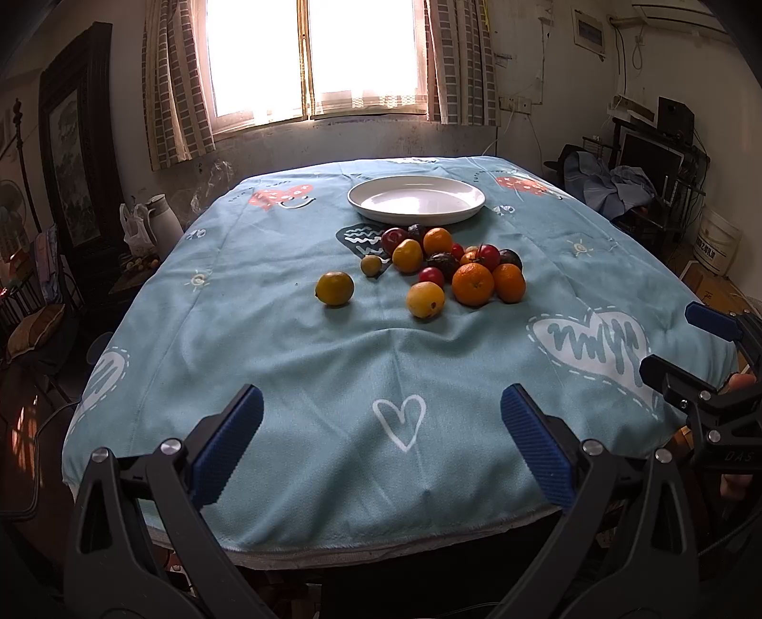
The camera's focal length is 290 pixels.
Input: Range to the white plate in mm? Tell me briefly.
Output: Along the camera's viewing axis, the white plate is 540 mm out.
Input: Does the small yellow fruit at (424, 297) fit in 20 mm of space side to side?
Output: No
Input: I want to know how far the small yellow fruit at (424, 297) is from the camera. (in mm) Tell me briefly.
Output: The distance between the lens and the small yellow fruit at (424, 297) is 285 mm.
